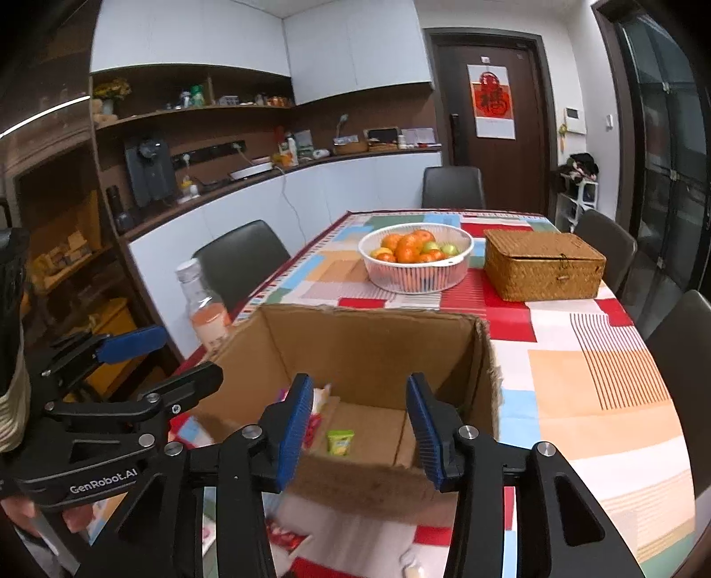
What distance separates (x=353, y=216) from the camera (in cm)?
113.9

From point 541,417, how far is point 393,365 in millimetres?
205

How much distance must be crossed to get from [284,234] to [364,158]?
32.28 inches

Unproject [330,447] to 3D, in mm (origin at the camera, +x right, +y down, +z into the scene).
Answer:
(-31, 154, 271)

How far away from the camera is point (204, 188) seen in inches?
50.17

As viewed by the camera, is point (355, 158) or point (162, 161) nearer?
point (162, 161)

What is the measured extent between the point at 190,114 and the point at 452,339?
1.638 metres

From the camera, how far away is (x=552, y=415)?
261 mm

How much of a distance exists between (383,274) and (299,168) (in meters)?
1.425

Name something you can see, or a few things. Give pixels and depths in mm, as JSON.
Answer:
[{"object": "green packet", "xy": [340, 443], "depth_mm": 276}]

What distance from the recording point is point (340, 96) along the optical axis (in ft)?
5.304

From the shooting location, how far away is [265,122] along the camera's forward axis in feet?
5.741

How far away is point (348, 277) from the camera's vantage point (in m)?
0.647

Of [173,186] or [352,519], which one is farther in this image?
[173,186]

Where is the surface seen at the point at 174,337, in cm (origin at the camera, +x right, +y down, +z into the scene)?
(-72.6, 12.2, 90.0)

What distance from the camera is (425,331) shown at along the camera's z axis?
0.797 ft

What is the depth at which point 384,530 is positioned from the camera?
198mm

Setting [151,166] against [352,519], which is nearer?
[352,519]
